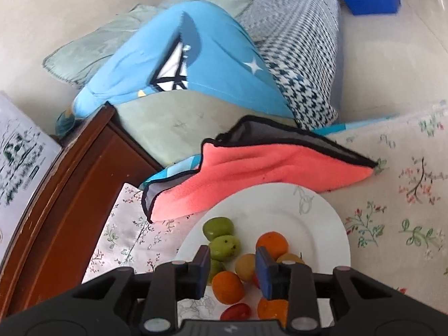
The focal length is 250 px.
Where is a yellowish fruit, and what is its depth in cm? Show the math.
Position in the image: (245, 267)
Edges: (244, 254), (244, 282)
Size in the image = 282 - 254 = 28 px
Physical size ≈ 2.6 cm
Depth = focal length × physical size / size in the image = 250 × 2.6 / 28 = 23.2 cm
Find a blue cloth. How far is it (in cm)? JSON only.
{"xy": [200, 55], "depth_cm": 28.6}
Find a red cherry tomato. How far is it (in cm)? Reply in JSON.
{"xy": [235, 311], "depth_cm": 20.3}
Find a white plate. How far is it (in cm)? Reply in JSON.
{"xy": [321, 216], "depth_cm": 22.4}
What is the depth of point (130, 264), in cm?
37.3
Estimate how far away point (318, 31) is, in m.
0.60
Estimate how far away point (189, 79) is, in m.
0.32
